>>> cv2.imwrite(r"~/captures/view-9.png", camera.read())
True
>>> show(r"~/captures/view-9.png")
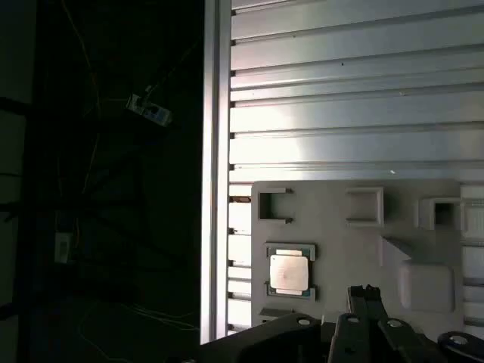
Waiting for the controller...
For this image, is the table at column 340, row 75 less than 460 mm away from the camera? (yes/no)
yes
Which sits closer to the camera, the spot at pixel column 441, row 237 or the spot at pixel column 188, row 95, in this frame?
The spot at pixel column 441, row 237 is nearer the lens.
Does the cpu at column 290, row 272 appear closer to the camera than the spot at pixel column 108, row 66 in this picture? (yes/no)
yes
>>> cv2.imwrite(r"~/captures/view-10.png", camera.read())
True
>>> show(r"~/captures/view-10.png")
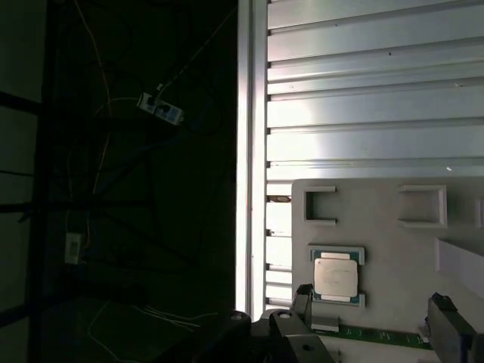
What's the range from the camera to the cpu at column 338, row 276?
About 307 mm from the camera.
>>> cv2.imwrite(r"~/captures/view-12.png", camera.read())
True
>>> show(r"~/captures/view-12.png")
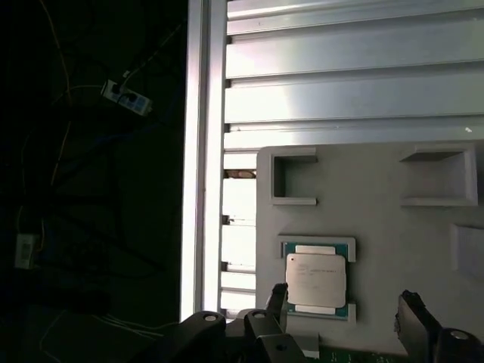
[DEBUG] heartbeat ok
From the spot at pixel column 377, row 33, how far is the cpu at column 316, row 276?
Looks like 192 mm.
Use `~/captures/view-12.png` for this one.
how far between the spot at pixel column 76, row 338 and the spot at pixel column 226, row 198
Roughly 1283 mm.
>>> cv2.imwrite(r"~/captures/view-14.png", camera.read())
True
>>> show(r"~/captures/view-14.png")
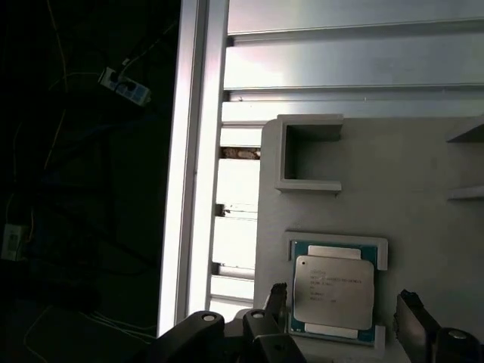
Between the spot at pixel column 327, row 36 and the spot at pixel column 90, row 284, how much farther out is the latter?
Around 924 mm deeper.
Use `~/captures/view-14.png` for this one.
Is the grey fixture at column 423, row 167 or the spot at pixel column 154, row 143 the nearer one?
The grey fixture at column 423, row 167 sits closer.
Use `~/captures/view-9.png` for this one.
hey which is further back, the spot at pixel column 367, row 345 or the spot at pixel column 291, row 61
The spot at pixel column 291, row 61, by depth.
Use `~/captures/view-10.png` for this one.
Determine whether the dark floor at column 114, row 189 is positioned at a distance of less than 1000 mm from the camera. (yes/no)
no
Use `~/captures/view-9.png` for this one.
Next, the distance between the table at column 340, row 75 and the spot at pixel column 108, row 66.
Roughly 1344 mm.
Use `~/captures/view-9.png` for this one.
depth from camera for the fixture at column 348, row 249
Depth: 323 mm.
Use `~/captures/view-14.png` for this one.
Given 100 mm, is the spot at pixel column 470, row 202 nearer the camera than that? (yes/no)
no
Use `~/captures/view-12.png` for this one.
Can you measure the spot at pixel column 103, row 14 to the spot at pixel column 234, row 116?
I get 1283 mm.
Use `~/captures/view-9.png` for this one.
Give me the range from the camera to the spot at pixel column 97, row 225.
Approximately 1377 mm.
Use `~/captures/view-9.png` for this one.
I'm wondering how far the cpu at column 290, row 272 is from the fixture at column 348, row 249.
Roughly 68 mm in a straight line.
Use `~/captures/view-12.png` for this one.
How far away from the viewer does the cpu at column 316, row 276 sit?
It's about 220 mm away.
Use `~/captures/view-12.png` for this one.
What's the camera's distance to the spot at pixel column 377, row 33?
Depth: 231 mm.
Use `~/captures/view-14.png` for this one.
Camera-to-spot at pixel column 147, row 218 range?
The spot at pixel column 147, row 218 sits about 1072 mm away.
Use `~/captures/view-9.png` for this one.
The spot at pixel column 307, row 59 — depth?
Roughly 347 mm from the viewpoint.
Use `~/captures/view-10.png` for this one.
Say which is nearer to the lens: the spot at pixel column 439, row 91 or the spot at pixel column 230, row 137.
the spot at pixel column 439, row 91
